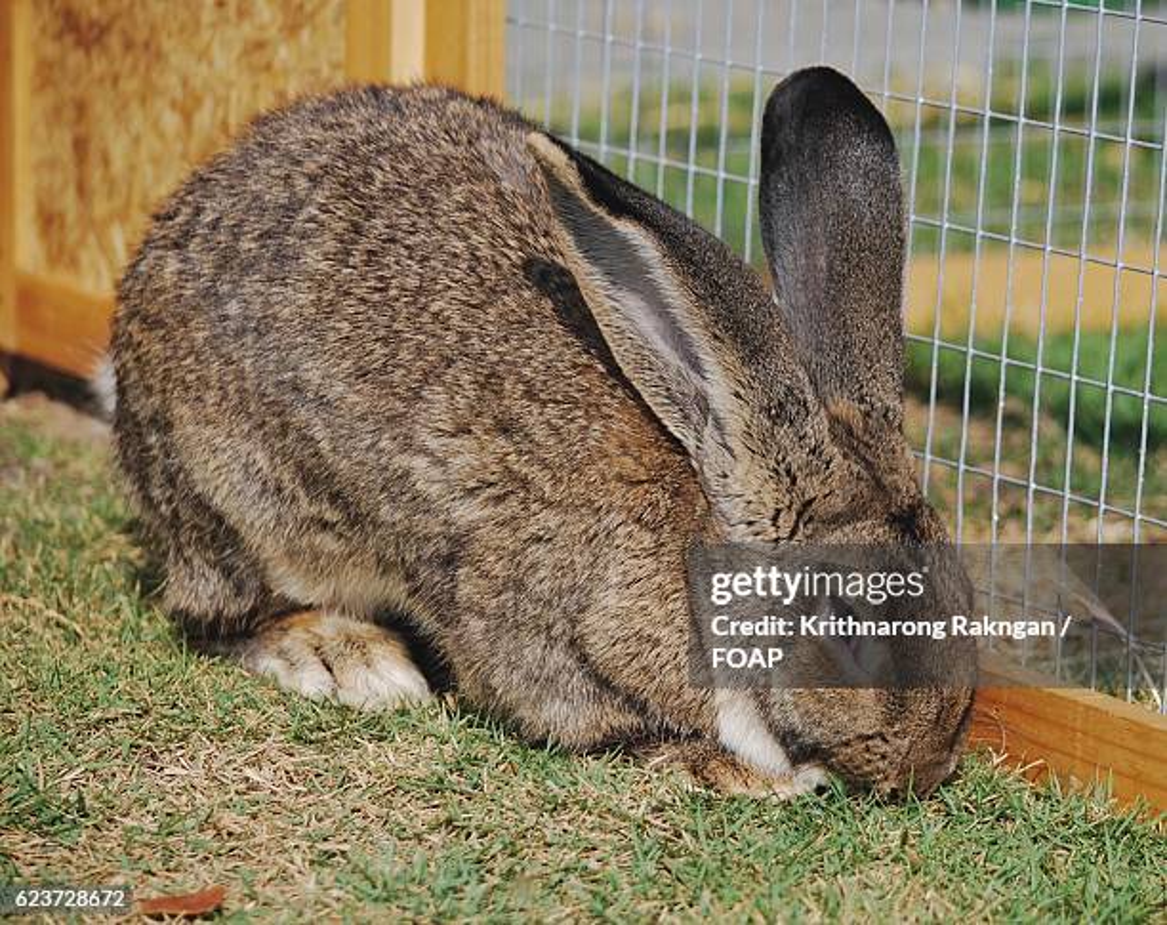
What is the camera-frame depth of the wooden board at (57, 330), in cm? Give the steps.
Opposite edges: (62, 281), (62, 369)
Physical span parallel to the image plane ≈ 25.6 cm
Span in the image = 369 - 281 = 88 px
Focal length ≈ 1960 px
Distance = focal length · physical span / span in the image = 1960 · 25.6 / 88 = 570.2 cm
